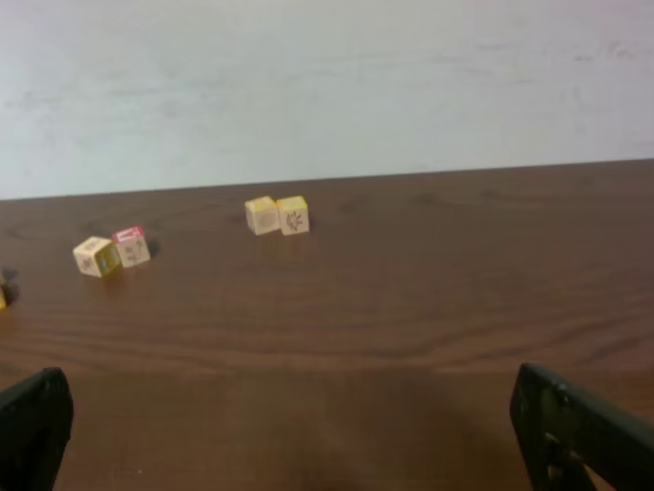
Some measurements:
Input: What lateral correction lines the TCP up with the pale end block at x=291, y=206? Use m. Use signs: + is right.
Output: 0.007
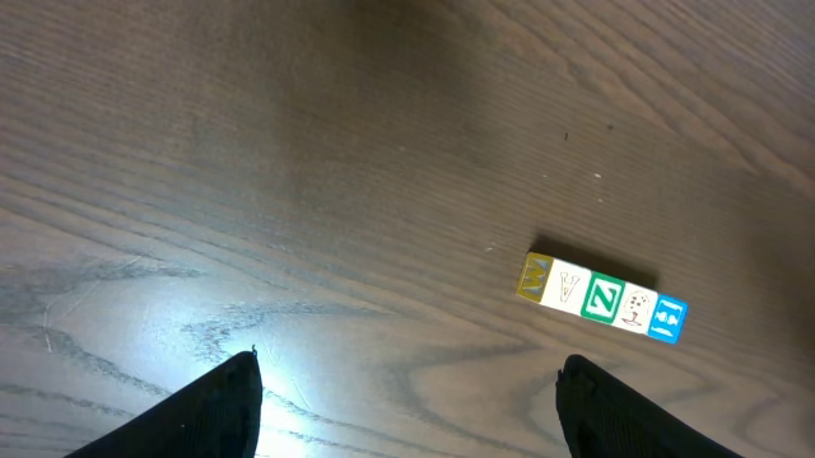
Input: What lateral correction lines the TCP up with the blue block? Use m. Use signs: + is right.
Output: 0.180
